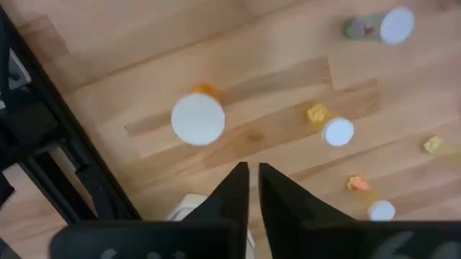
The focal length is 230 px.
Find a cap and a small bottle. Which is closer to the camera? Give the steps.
Cap: pixel (197, 114), depth ≈ 19.8 cm
Small bottle: pixel (379, 208), depth ≈ 24.7 cm
Comparison: 19.8 < 24.7
Closer: cap
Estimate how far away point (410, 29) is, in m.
0.178
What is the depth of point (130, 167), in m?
0.285
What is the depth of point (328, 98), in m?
0.259
